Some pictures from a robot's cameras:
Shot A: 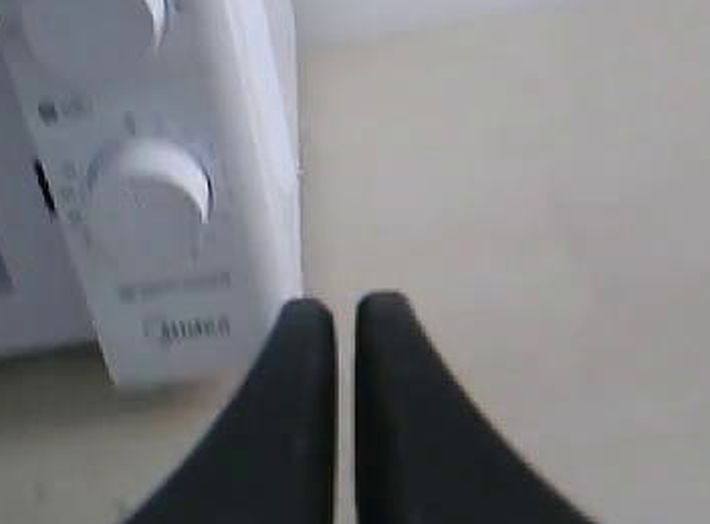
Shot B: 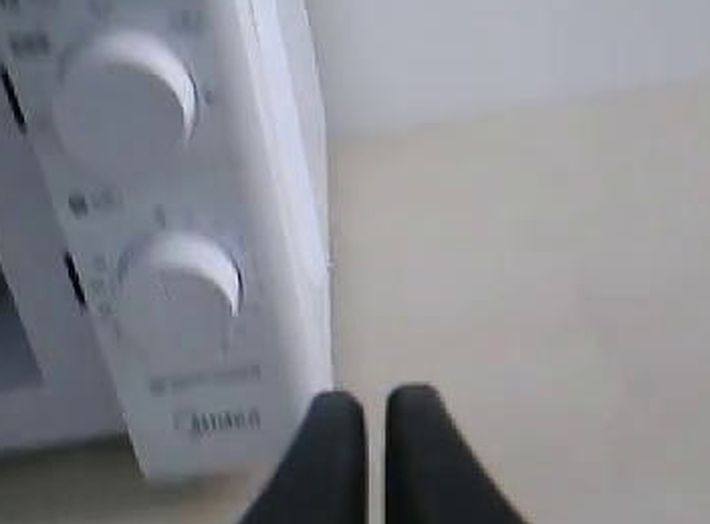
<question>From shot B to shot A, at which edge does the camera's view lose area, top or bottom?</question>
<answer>top</answer>
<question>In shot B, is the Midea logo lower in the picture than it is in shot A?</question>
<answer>yes</answer>
